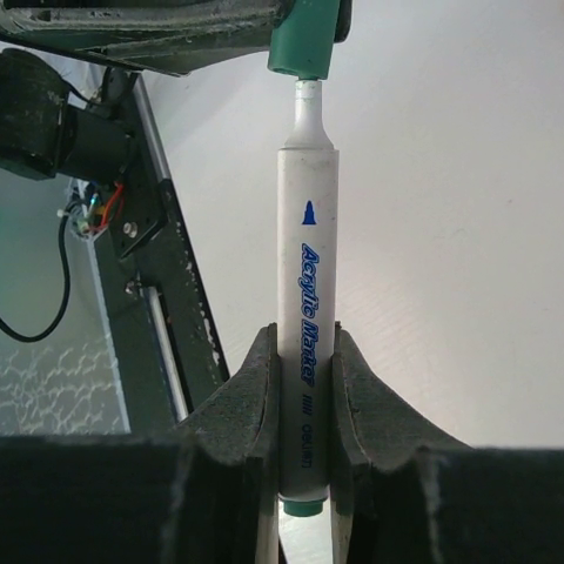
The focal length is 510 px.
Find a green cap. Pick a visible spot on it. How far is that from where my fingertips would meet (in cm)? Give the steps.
Where the fingertips would meet: at (308, 339), depth ≈ 14.9 cm
Green cap: at (301, 47), depth ≈ 9.7 cm
Forward = object depth − fingertip depth = 9.7 − 14.9 = -5.2 cm
Right of the fingertips ≈ -0.1 cm
Down from the fingertips ≈ -6.2 cm
Total distance = √(forward² + right² + down²) = √((-5.2)² + (-0.1)² + (-6.2)²) = 8.1 cm
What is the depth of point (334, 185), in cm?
10.6
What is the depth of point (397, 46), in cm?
32.9
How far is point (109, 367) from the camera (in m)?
0.47
